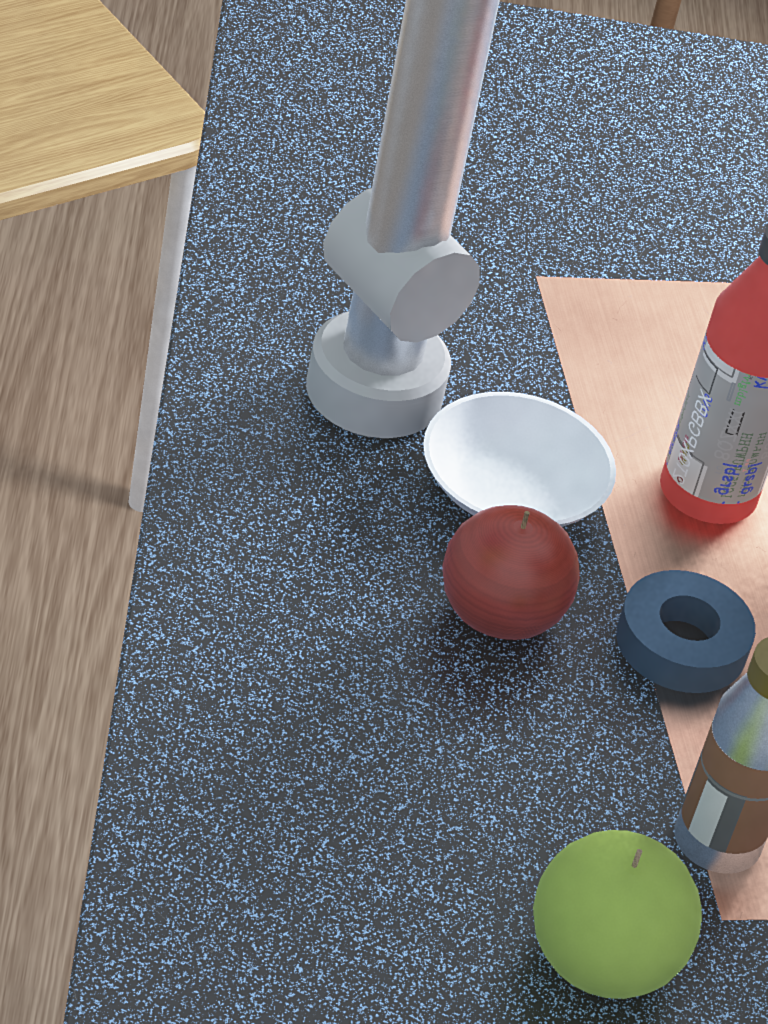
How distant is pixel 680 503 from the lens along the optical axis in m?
1.455

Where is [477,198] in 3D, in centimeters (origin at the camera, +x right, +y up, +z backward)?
(5.7, 19.1, -163.4)

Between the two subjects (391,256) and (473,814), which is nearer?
(473,814)

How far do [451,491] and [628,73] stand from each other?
46.9 centimetres

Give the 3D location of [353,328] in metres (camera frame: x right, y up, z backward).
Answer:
(-0.016, 0.098, -1.439)

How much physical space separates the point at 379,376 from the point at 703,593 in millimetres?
212

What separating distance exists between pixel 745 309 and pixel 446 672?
241mm

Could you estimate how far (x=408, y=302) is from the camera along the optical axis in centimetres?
139.3

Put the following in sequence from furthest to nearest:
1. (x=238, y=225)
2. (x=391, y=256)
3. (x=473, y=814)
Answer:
(x=238, y=225)
(x=391, y=256)
(x=473, y=814)

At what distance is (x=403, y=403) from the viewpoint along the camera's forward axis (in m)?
1.441

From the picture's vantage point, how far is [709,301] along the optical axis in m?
1.596

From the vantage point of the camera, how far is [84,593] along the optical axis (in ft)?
8.493

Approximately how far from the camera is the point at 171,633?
52.44 inches

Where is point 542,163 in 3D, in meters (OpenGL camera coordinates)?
(0.099, 0.217, -1.671)

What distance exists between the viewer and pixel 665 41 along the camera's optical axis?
179.5 centimetres

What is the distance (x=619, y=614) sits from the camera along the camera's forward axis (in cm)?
139.3

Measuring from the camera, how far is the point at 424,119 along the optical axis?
1.330 m

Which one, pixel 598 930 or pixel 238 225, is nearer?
pixel 598 930

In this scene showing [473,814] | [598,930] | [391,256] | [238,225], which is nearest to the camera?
[598,930]

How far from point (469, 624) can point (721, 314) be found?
0.208 metres

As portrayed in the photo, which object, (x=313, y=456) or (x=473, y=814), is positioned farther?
(x=313, y=456)

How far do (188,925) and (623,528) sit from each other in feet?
1.200

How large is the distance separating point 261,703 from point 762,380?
1.022 ft
